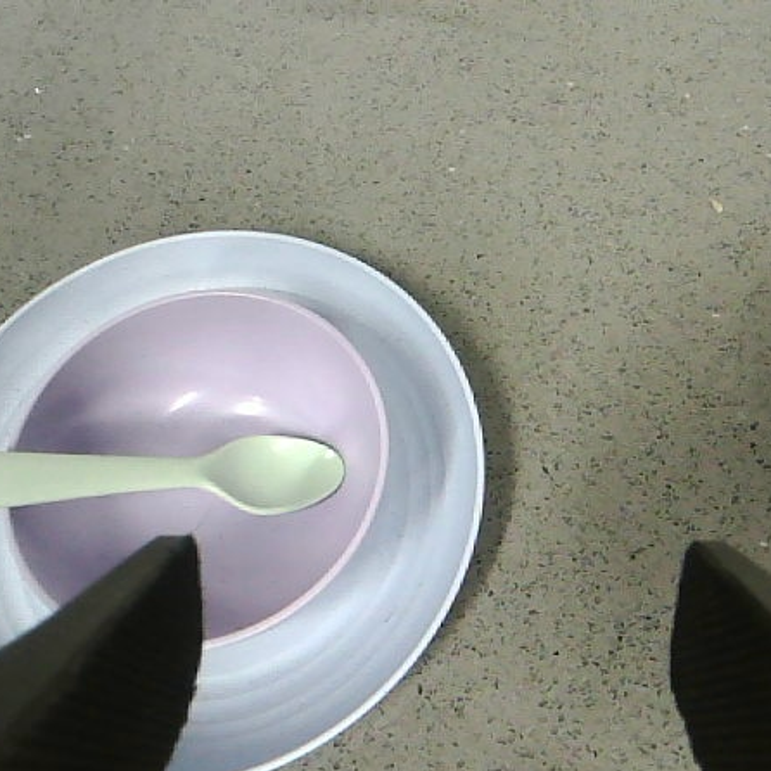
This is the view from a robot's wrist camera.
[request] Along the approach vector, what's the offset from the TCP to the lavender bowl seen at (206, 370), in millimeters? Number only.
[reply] 235
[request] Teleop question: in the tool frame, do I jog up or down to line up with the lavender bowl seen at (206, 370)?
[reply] down
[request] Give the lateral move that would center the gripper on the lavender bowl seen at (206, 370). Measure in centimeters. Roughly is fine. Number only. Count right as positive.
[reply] -10
